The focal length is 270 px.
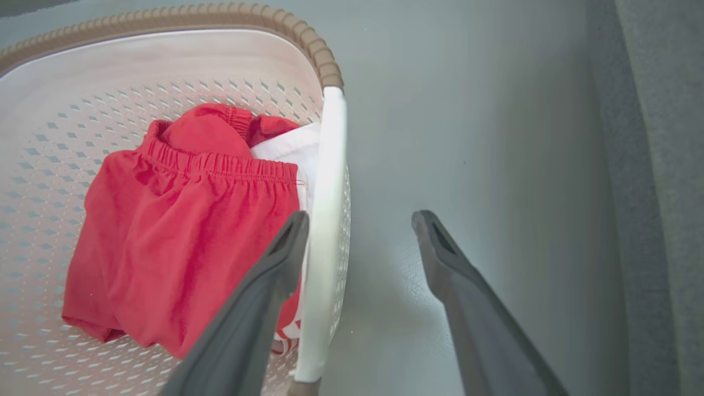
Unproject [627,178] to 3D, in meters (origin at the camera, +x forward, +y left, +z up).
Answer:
(0.132, -0.139, 0.009)

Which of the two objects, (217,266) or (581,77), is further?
(581,77)

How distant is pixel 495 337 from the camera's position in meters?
0.06

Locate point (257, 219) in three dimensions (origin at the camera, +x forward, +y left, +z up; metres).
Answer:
(0.163, 0.058, -0.014)

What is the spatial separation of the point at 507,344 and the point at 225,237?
152mm

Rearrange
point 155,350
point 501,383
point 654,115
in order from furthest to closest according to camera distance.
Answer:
point 155,350, point 654,115, point 501,383

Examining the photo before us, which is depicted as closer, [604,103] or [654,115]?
[654,115]

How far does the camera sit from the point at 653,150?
119mm

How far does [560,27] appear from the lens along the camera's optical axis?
0.22m

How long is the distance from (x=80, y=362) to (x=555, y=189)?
351mm

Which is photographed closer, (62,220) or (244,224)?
(244,224)

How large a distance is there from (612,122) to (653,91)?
0.086 ft

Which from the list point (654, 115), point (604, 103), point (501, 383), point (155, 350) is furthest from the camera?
point (155, 350)

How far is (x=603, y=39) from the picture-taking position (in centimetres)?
15.7

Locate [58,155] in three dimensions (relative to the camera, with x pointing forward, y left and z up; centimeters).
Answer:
(19.4, 22.7, 3.1)

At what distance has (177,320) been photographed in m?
0.15

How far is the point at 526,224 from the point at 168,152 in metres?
0.25

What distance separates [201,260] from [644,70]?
0.26 m

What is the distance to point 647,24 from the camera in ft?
0.41

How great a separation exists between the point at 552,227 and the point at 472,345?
168 mm

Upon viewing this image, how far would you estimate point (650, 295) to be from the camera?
11.1 cm

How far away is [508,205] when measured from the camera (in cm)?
18.7

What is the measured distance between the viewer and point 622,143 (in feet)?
0.45
